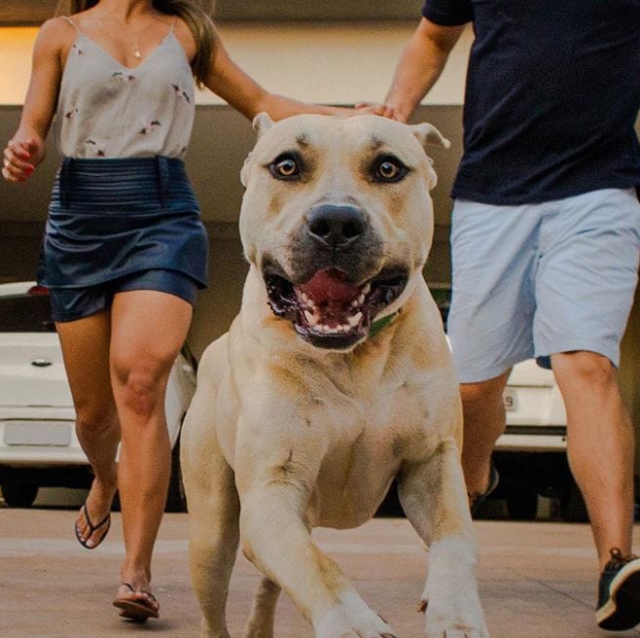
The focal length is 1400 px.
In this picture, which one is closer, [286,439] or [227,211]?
[286,439]

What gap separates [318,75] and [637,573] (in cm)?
773

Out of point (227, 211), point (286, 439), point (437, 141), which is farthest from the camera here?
point (227, 211)

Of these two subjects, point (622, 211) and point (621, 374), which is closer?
point (622, 211)

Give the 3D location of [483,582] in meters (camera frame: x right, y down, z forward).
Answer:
(0.62, 1.00, 5.35)

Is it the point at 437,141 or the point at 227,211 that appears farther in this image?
the point at 227,211

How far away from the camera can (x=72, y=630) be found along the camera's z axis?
384cm

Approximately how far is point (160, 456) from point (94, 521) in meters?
0.56

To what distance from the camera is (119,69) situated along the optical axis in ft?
13.9

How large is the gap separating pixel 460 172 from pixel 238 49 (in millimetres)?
7033

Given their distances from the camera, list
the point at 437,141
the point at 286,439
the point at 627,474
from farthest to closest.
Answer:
the point at 627,474, the point at 437,141, the point at 286,439

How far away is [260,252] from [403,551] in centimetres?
438

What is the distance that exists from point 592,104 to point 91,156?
1517mm

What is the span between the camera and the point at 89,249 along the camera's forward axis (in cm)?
420

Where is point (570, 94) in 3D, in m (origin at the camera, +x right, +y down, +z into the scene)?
(0.74, -0.66, 4.13)

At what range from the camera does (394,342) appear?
2718 mm

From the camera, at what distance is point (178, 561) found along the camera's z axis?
236 inches

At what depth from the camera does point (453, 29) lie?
443 centimetres

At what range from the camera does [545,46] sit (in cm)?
414

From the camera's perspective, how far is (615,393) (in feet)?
13.4

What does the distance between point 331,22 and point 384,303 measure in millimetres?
8659

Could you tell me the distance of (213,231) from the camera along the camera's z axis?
17.0 meters

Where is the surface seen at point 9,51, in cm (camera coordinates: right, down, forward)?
(-252, -217, 1118)
